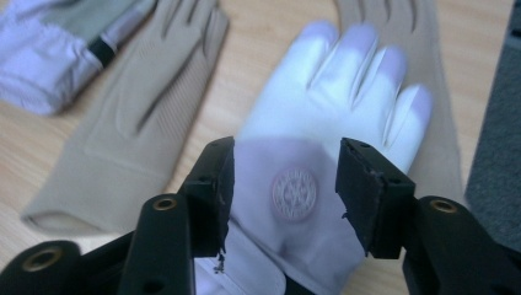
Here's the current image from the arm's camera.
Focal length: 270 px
> If the robot exchanged the positions of the beige glove at <113, 171> and the white glove at <328, 101>, would the beige glove at <113, 171> appear on the left or right of the white glove at <328, 101>?
Right
> Which of the beige glove at <113, 171> or the round badge at <294, 183> could be slid right, as the camera sees it, without getting any closer to the other?
The round badge
> If a banner gradually covered the image from the top down, which of the white glove at <328, 101> or the round badge at <294, 183> would be hidden first?
The white glove
